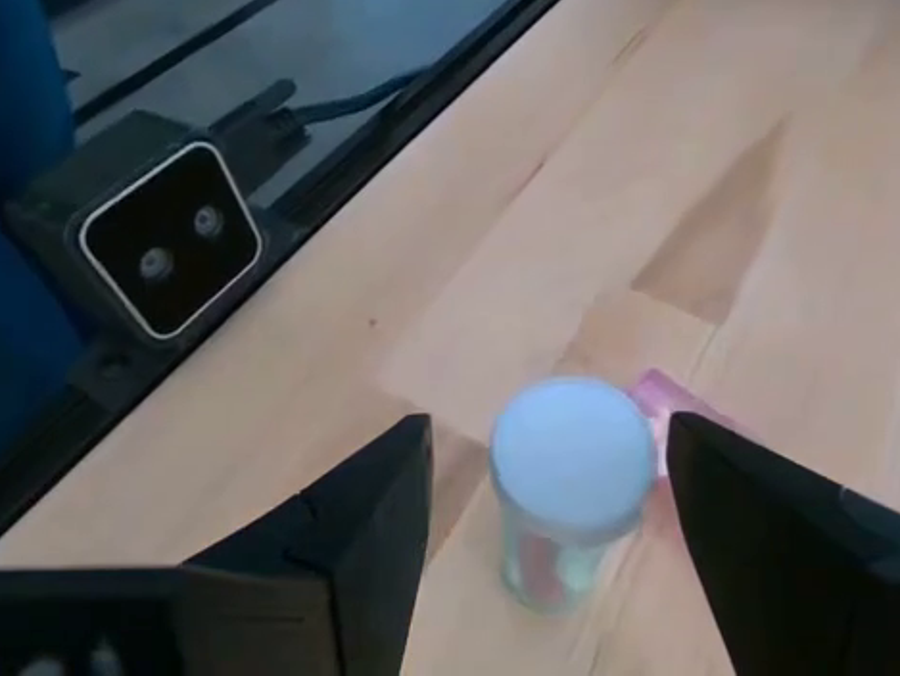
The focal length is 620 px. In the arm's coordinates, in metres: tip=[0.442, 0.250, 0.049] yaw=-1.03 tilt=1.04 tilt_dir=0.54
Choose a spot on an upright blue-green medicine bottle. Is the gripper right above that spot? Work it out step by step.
Upright blue-green medicine bottle: at (570, 488)
Going straight down, the gripper lands at: (562, 436)
Offset right in the image ≈ -0.001 m
Offset up in the image ≈ -0.013 m
Image right, in the arm's axes = (cos(yaw), sin(yaw)) = (cos(-1.03), sin(-1.03)) = (0.515, -0.857)
Image up, in the arm's axes = (-sin(yaw), cos(yaw)) = (0.857, 0.515)
Move = offset right × image right + offset up × image up = -0.001 × (0.515, -0.857) + (-0.013) × (0.857, 0.515) = (-0.012, -0.006) m
New position = tip + move = (0.442, 0.250) + (-0.012, -0.006) = (0.430, 0.244) m
Length of the move = √((-0.012)² + (-0.006)²) = 0.013 m
Lined up (within 0.02 m)? 0.013 < 0.02, so yes
